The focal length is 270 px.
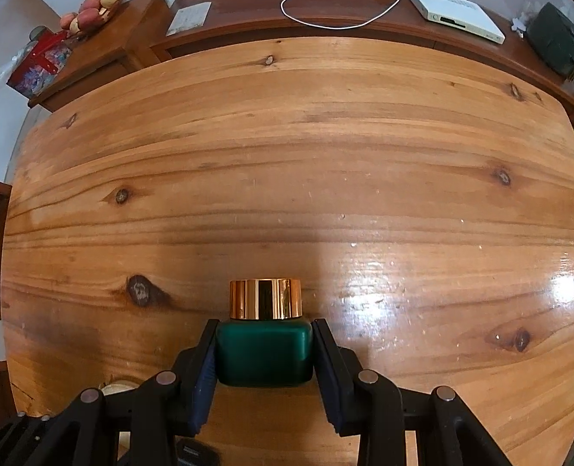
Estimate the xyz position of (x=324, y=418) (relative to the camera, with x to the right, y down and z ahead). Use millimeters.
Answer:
(23, 102, 121)

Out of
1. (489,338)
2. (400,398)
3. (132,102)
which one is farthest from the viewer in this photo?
(132,102)

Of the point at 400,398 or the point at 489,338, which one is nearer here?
the point at 400,398

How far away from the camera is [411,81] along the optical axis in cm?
15.7

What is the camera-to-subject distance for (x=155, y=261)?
0.147m

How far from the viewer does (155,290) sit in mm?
143

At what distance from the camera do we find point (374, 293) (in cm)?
13.3

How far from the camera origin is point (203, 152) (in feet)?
0.517

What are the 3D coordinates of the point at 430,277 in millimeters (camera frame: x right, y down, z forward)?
(80, 23, 131)

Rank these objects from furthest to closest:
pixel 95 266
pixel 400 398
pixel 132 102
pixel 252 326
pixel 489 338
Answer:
pixel 132 102
pixel 95 266
pixel 489 338
pixel 252 326
pixel 400 398

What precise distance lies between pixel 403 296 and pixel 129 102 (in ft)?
0.806

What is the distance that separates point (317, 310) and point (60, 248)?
7.95 inches

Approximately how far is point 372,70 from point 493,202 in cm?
12.3

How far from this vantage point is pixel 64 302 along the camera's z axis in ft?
0.485

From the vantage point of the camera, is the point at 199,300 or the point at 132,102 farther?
the point at 132,102

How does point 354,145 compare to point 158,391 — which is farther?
point 354,145

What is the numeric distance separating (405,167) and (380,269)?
0.208 ft

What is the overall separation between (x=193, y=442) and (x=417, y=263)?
0.172 m

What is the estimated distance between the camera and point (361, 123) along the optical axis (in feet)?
0.500

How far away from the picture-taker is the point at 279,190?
14.8 centimetres

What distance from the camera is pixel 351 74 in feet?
0.527

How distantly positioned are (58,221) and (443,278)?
28.4 centimetres

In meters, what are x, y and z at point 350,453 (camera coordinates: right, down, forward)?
(0.041, 0.128, 0.114)
